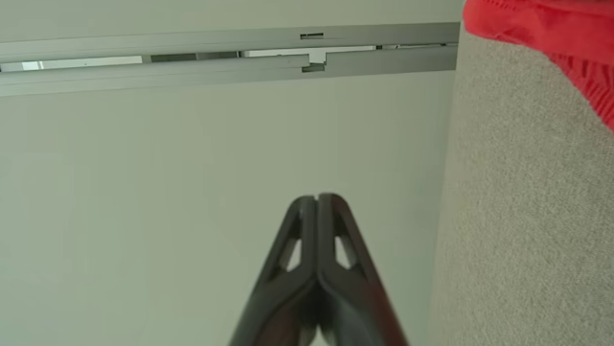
**Question:** whats closer to the camera the spot at pixel column 93, row 17 or the spot at pixel column 404, row 291
**Answer:** spot at pixel column 93, row 17

**Question:** The spot at pixel column 386, row 34 nearer to the lens than the spot at pixel column 161, row 209?
**Answer:** Yes.

**Question:** For my depth test, please say which of the spot at pixel column 400, row 211 and the spot at pixel column 303, row 17 is the farther object.
**Answer:** spot at pixel column 400, row 211

